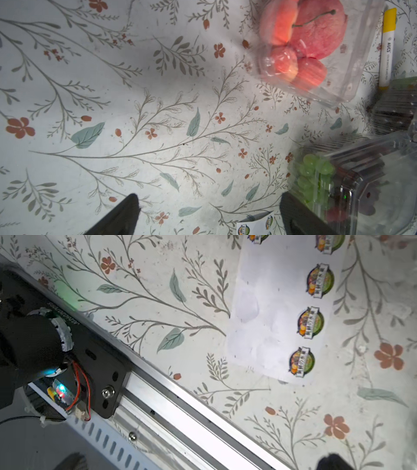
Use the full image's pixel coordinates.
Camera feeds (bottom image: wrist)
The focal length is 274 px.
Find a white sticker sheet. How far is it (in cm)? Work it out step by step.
Location: (288, 294)
Opposite edges: (234, 286), (335, 301)
Apparent size = √((335 − 234)² + (301 − 286)²) = 102 px
True size ≈ 7.5 cm
Depth = focal length × true size ÷ apparent size = 274 × 7.5 ÷ 102 = 20.1 cm
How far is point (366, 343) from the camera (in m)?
0.192
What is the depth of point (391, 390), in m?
0.191
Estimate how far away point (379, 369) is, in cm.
19.2
